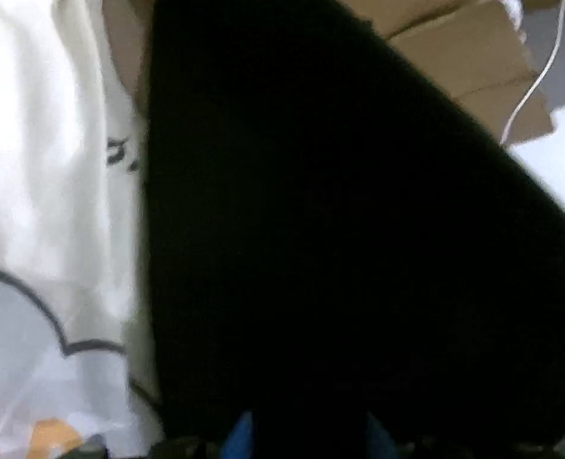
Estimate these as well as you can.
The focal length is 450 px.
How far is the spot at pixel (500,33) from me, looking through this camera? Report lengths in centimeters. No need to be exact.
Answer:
~55 cm
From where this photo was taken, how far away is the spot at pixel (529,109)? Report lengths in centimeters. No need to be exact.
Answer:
~63 cm
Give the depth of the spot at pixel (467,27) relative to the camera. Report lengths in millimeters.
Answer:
~560 mm
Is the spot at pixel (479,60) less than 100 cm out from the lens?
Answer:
Yes
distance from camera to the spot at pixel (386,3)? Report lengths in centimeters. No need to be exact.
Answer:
~57 cm
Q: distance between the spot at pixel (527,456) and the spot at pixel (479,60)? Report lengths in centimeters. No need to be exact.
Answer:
~65 cm
